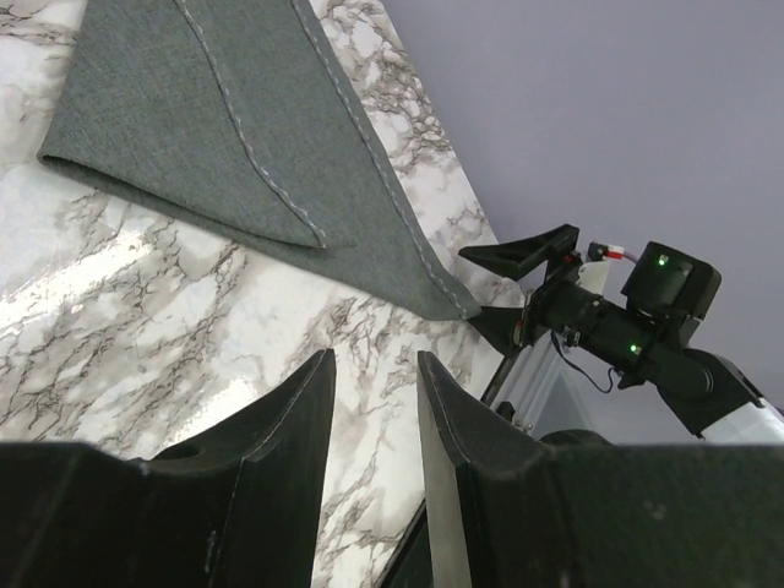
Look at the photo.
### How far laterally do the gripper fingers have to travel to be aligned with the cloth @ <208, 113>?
Left by 13.7 cm.

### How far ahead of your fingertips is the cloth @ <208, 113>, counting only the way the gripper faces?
26.4 cm.

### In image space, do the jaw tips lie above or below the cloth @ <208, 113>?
Below.

